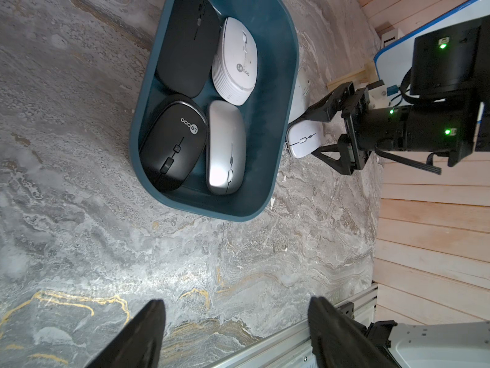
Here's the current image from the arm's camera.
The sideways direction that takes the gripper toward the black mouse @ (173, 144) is left.
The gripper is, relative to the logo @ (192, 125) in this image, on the right.
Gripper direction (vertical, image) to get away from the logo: down.
